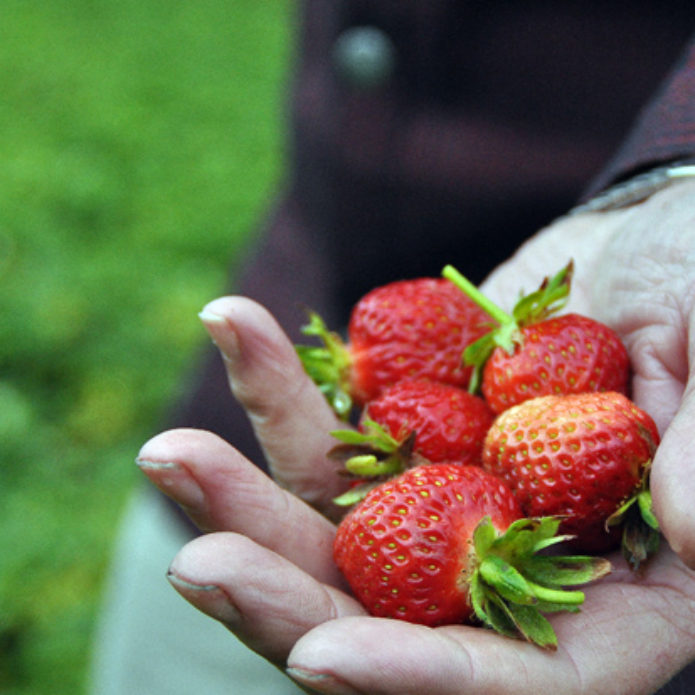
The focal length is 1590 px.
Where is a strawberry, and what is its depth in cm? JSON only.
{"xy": [456, 556], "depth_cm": 29.1}
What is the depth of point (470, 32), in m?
0.412
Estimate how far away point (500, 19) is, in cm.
41.3
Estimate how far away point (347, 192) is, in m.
0.420
